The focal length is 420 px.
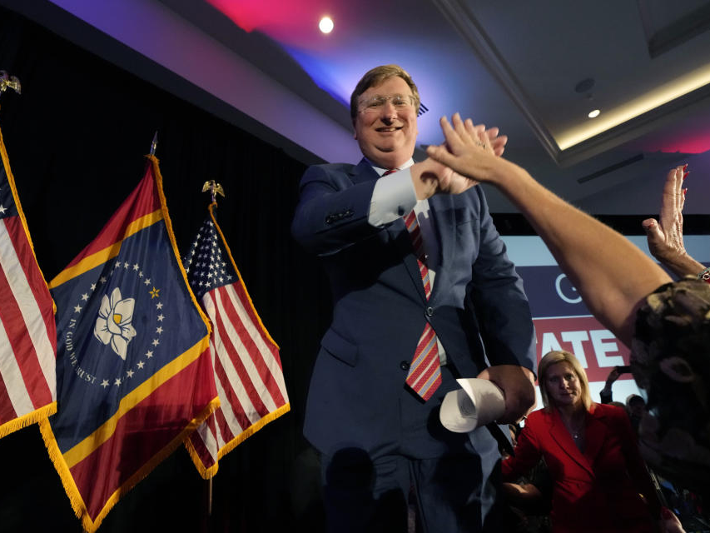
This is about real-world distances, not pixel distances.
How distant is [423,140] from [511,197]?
508 cm

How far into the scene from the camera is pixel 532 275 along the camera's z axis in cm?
554

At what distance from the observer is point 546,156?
5783 millimetres

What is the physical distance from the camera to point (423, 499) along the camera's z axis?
0.84m

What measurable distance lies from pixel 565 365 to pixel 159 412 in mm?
2643

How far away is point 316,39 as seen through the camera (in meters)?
3.93

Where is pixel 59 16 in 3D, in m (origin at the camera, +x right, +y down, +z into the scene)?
(-2.08, -1.76, 2.87)

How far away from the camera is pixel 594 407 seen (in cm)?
268

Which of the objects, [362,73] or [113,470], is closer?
[113,470]

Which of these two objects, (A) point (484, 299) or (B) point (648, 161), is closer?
(A) point (484, 299)

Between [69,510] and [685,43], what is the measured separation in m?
6.66

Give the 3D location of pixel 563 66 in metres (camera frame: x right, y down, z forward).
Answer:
(2.22, -2.13, 4.51)

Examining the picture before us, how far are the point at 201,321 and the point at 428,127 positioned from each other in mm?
3888

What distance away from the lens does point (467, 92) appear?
469 cm

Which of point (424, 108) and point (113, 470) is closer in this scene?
point (113, 470)

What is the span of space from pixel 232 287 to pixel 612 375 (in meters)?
3.19

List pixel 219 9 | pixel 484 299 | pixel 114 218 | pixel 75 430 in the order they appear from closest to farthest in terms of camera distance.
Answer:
pixel 484 299
pixel 75 430
pixel 114 218
pixel 219 9

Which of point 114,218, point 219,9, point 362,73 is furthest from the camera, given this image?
point 362,73

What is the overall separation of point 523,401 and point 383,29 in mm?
3867

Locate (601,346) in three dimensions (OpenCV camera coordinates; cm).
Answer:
(302, 98, 520)

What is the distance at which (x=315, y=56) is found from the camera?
13.6 feet

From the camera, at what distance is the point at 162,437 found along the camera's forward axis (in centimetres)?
238

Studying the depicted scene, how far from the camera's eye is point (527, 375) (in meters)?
0.95
